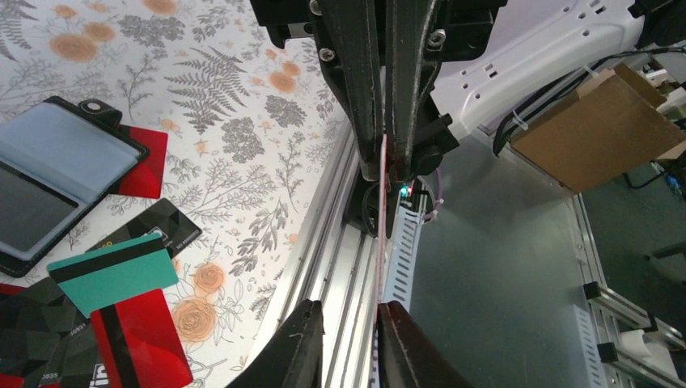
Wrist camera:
Which of the teal card at x=114, y=271 or the red card at x=146, y=166 survives longer if the picture is cropped upward from its bottom?
a) the red card b) the teal card
a)
If you convert top-origin pixel y to y-up coordinates using y' = height - y, which has the smaller y', the teal card at x=114, y=271 or the red card at x=146, y=166?
a) the red card b) the teal card
b)
To tow the card holder at x=48, y=182 toward the nearer side edge of the picture, do you pull it right?
a) no b) yes
a)
To hide the red card at x=146, y=166, which half of the photo should you cover, the left or right?
a) right b) left
b)
